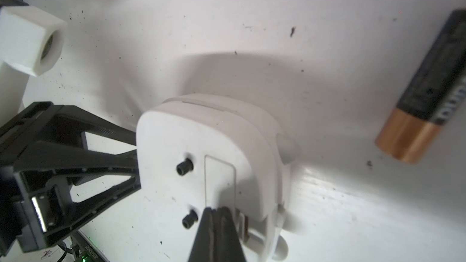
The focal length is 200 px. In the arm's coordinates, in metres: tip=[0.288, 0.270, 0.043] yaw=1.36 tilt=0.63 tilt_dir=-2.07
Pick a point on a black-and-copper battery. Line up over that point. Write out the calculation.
Black-and-copper battery: at (448, 86)
Spot straight below the gripper: (250, 173)
Offset right in the image: about 0.067 m
Offset up in the image: about 0.063 m
Image right, in the arm's axes = (cos(yaw), sin(yaw)) = (cos(1.36), sin(1.36)) = (0.209, 0.978)
Image up, in the arm's axes = (-sin(yaw), cos(yaw)) = (-0.978, 0.209)
Move = offset right * image right + offset up * image up = 0.067 * (0.209, 0.978) + 0.063 * (-0.978, 0.209) = (-0.048, 0.079) m
Goal = tip + move = (0.288, 0.270) + (-0.048, 0.079) = (0.240, 0.349) m
Distance to move = sqrt((-0.048)^2 + 0.079^2) = 0.092 m
Lined up before the move (within 0.02 m)? 0.092 >= 0.02, so no
